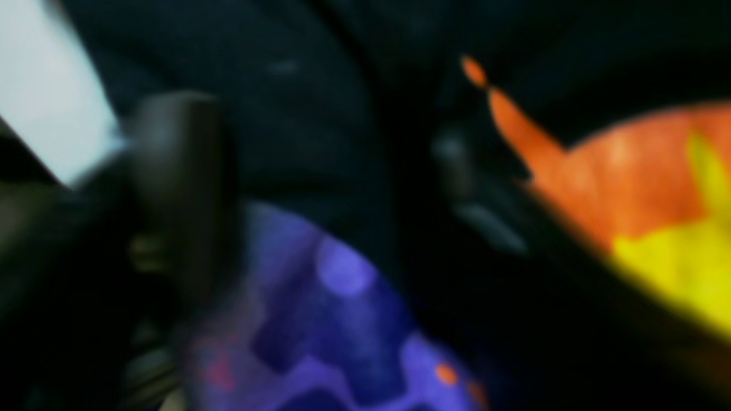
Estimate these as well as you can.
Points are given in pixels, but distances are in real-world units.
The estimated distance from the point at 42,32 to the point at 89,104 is four centimetres.
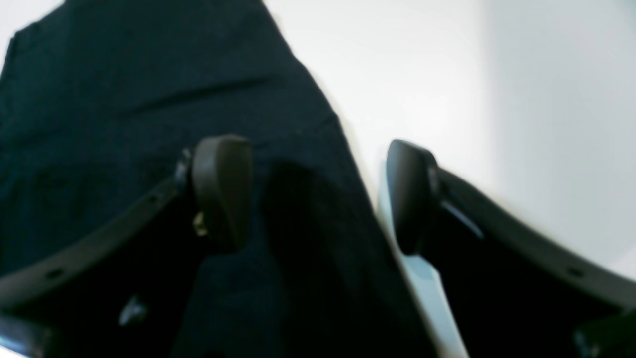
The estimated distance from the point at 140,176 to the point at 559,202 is eighteen centimetres.
